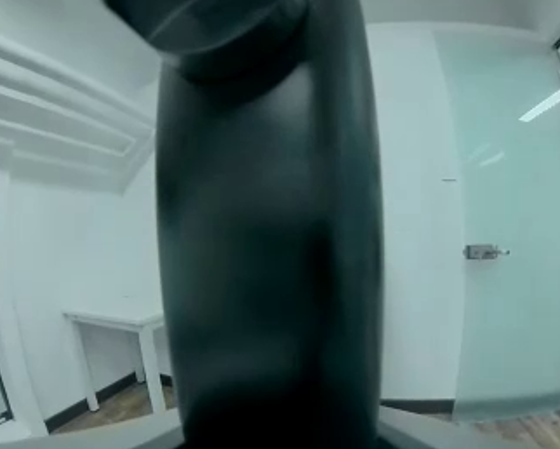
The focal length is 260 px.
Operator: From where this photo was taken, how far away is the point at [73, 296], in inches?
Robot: It's about 59.2 in away.
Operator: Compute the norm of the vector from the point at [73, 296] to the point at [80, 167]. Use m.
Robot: ~0.929 m
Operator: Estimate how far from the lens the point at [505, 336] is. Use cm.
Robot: Roughly 111.5 cm.
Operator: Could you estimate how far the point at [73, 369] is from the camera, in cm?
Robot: About 136.6 cm from the camera.
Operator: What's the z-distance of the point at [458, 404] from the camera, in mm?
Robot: It's about 1141 mm away.
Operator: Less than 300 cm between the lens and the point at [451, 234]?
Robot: Yes
